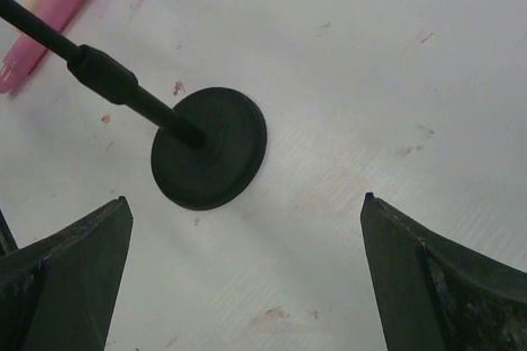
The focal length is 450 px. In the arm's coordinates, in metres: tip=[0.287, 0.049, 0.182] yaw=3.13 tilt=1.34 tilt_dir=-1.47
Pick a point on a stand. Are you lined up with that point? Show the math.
Stand: at (209, 147)
Spot straight below the gripper: (367, 282)
Offset right in the image ≈ -0.117 m
Offset up in the image ≈ 0.116 m
Image right, in the arm's axes = (cos(yaw), sin(yaw)) = (cos(3.13), sin(3.13)) = (-1.000, 0.012)
Image up, in the arm's axes = (-sin(yaw), cos(yaw)) = (-0.012, -1.000)
Move = offset right * image right + offset up * image up = -0.117 * (-1.000, 0.012) + 0.116 * (-0.012, -1.000) = (0.116, -0.117) m
Target = tip + move = (0.287, 0.049) + (0.116, -0.117) = (0.403, -0.068) m
Distance to move = sqrt(0.116^2 + (-0.117)^2) = 0.165 m
Lined up (within 0.02 m)? 0.165 >= 0.02, so no
